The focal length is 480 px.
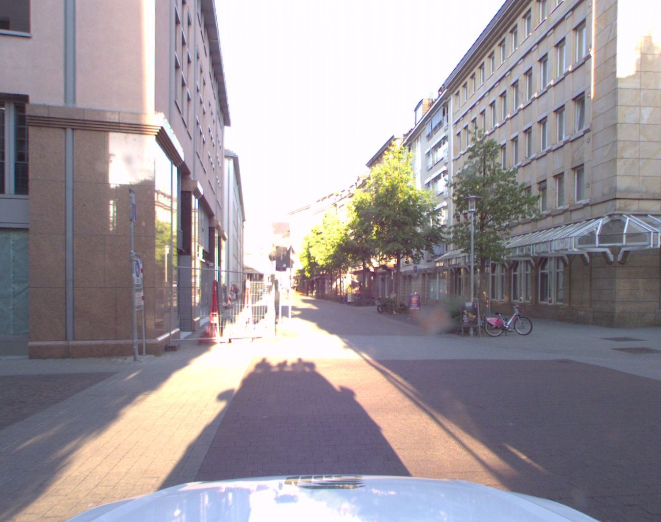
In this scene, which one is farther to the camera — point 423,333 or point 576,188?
point 576,188

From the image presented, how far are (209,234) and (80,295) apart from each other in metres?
17.2

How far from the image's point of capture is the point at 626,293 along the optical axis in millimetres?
18439

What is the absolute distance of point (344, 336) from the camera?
16.4m

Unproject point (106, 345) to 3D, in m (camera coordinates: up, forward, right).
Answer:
(-1.88, 10.40, -5.01)

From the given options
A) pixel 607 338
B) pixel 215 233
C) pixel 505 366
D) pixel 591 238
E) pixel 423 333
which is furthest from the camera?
pixel 215 233

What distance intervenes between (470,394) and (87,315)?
825 cm

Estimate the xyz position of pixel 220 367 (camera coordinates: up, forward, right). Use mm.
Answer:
(-2072, 9189, -2165)

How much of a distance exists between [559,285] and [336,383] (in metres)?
18.2

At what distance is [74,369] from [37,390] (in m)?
1.73

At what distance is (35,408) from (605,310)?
19.6 metres

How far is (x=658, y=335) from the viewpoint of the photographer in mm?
15658

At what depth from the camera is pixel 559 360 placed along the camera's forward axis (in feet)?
37.2

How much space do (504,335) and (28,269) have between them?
14.7 m

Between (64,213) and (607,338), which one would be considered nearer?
(64,213)

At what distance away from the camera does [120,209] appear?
10756 millimetres

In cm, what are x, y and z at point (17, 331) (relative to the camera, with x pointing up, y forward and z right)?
(-158, 1044, -706)

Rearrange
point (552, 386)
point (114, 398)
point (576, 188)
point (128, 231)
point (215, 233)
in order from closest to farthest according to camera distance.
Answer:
point (114, 398), point (552, 386), point (128, 231), point (576, 188), point (215, 233)

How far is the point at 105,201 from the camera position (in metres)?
10.6

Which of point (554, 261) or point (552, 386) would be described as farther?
point (554, 261)

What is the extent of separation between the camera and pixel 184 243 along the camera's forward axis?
17.4m

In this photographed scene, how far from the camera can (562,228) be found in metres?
21.2

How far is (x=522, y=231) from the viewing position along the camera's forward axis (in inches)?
1018
